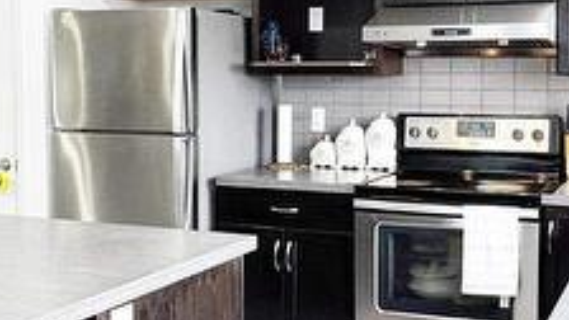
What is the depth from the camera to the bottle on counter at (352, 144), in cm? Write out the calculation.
Opposite edges: (353, 117), (358, 171)
Actual size across the line of sight ≈ 25.2 cm
Size in the image = √((358 − 353)² + (171 − 117)²) = 54 px
Focal length ≈ 820 px
Distance = focal length × actual size / size in the image = 820 × 25.2 / 54 = 382.7 cm
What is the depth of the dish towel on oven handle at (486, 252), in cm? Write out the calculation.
Opposite edges: (491, 207), (489, 296)
Actual size across the line of sight ≈ 33.7 cm
Size in the image = √((491 − 489)² + (296 − 207)²) = 89 px
Distance = focal length × actual size / size in the image = 820 × 33.7 / 89 = 310.5 cm
